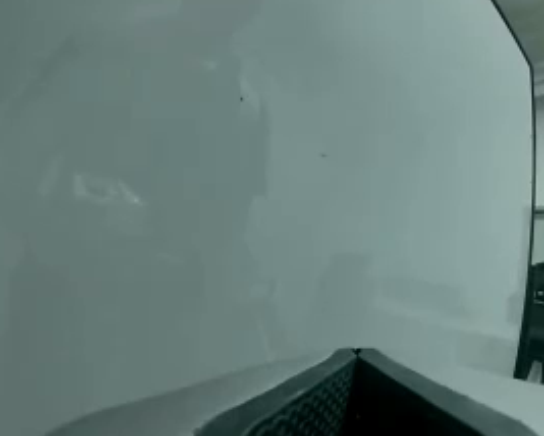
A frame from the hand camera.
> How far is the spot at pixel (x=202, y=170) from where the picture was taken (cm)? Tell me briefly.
Relative to the camera, the spot at pixel (x=202, y=170) sits at a depth of 18.7cm.
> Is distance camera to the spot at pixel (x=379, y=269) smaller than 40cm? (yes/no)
Yes
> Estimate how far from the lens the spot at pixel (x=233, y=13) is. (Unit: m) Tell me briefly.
The spot at pixel (x=233, y=13) has a depth from the camera of 0.189m.
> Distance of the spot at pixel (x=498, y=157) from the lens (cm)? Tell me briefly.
The range from the camera to the spot at pixel (x=498, y=157) is 37.8cm.
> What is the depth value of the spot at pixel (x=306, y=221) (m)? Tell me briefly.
Looking through the camera, the spot at pixel (x=306, y=221) is about 0.222m away.
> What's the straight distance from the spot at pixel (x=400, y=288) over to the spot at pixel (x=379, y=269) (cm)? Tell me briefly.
From the spot at pixel (x=400, y=288) to the spot at pixel (x=379, y=269) it is 3.8cm.
